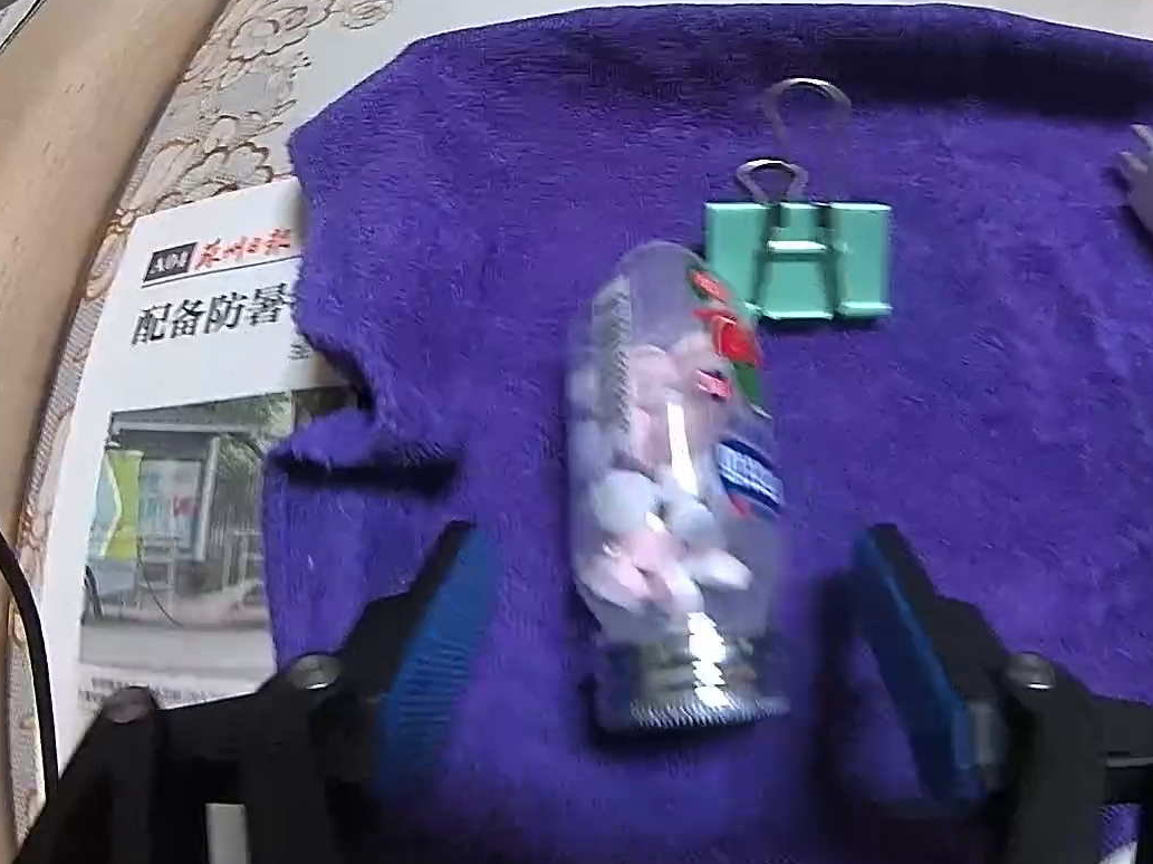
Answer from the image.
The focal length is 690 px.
Question: What sign is the purple towel at column 1114, row 452's horizontal offset from centre if leftward counts as positive, negative or positive?
Answer: negative

Question: Would the NumPy slice img[:, img.shape[1] // 2:] include the green binder clip?
Answer: yes

Question: Swinging the camera right or left: which one points it more away from the purple towel at column 1114, row 452?
Answer: left

